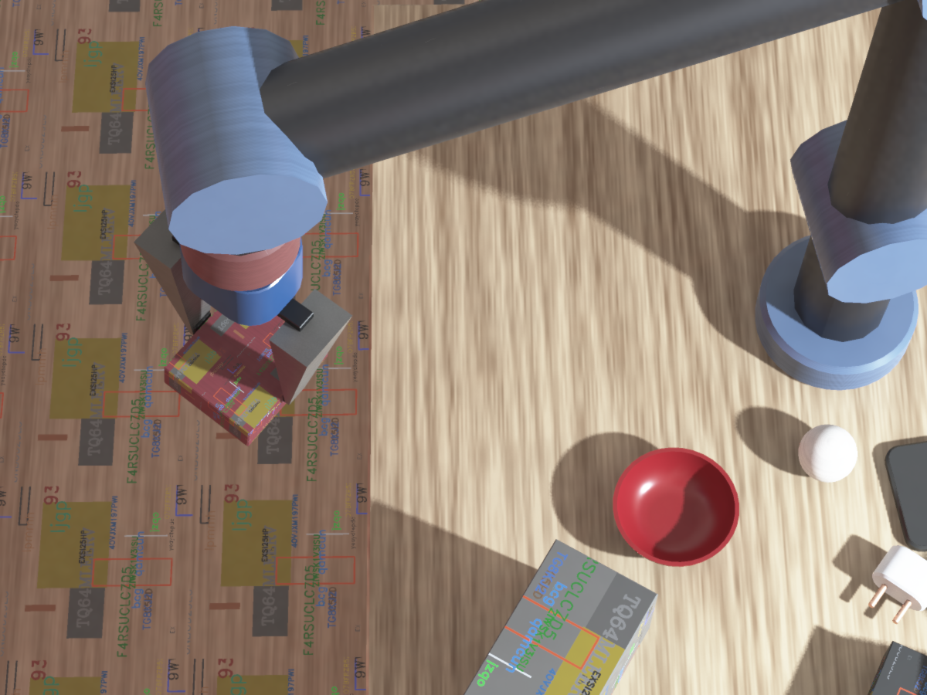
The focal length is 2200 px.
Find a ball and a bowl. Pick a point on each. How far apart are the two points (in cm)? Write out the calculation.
Ball: at (827, 453), depth ≈ 149.0 cm
Bowl: at (676, 506), depth ≈ 151.0 cm
Gap in the image plane ≈ 10.7 cm
Depth gap = 151.0 - 149.0 = 2.0 cm
Total distance = √(gap in the image plane² + depth gap²) = √(10.7² + 2.0²) = 10.9 cm
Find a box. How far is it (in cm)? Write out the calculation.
Pixel: (230, 374)
Edge pixels: (197, 330), (283, 397)
Apparent span = √((283 - 197)² + (397 - 330)²) = 109 px
Real span ≈ 7.2 cm
Depth = focal length · real span / apparent span = 2200 · 7.2 / 109 = 145.3 cm
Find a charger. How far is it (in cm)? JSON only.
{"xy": [901, 580], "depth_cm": 146.5}
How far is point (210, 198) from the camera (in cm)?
114.5
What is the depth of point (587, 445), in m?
1.533
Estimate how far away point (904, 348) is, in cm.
153.1
